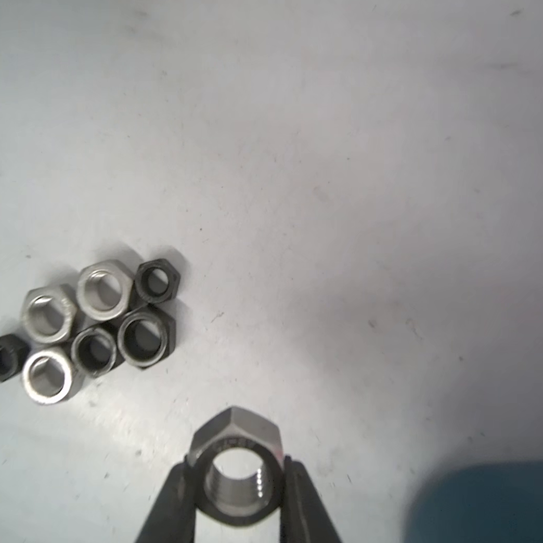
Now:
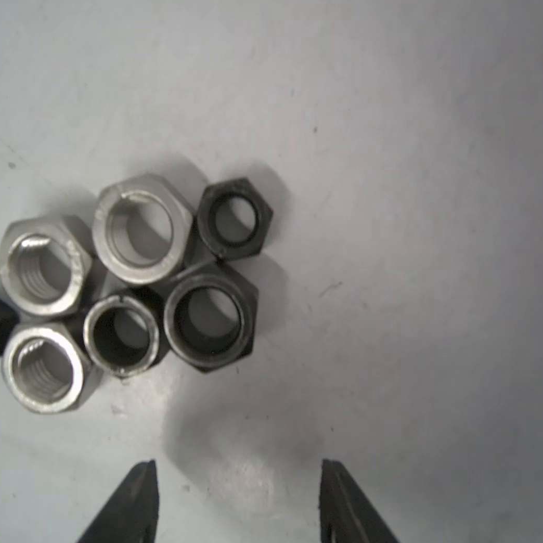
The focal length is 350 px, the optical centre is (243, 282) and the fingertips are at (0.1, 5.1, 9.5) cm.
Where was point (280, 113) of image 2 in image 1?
[181, 222]
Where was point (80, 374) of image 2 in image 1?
[69, 377]
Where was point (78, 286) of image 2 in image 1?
[68, 324]
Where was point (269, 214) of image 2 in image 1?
[177, 277]
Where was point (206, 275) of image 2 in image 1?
[140, 313]
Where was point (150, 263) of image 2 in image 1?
[110, 308]
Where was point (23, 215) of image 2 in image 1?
[36, 285]
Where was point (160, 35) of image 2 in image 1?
[113, 182]
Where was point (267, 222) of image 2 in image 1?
[176, 281]
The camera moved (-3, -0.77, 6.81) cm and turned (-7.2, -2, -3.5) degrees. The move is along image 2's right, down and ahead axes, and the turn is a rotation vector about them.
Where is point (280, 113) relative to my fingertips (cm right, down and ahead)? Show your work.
In image 1: (181, 222)
Lens distortion: small
With the camera's turn undone = (181, 222) rotated by (7.2, 2, 3.5) degrees = (197, 173)
Parallax in x = 197 - 280 = -83 px
Pixels from centre = 197 - 243 = -46 px
Depth = (focal length * move right - pixels from centre * move ahead) / parallax = (350 * (-3) - (-46) * 6.81) / (-83) = (-1050 - (-313.26)) / (-83) = -736.74 / (-83) = 8.9 cm
Right of the camera ≈ 0.9 cm
Down from the camera ≈ -4.0 cm
From the fingertips = (right, down, depth) - fingertips = (0.9, -4.0, 8.9) - (0.1, 5.1, 9.5) = (0.8, -9.1, -0.6) cm
Between the fingers? no
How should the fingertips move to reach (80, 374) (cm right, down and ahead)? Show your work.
In image 1: (69, 377)
Lens distortion: small
With the camera's turn undone = (69, 377) rotated by (7.2, 2, 3.5) degrees = (84, 320)
Parallax in y = 320 - 374 = -54 px
Pixels from centre = 320 - 282 = 38 px
Depth = (focal length * move down - pixels from centre * move ahead) / parallax = (350 * (-0.77) - 38 * 6.81) / (-54) = (-269.5 - 258.78) / (-54) = -528.28 / (-54) = 9.8 cm
Right of the camera ≈ -4.6 cm
Down from the camera ≈ 2.4 cm
From the fingertips = (right, down, depth) - fingertips = (-4.6, 2.4, 9.8) - (0.1, 5.1, 9.5) = (-4.7, -2.7, 0.3) cm
Between the fingers? no
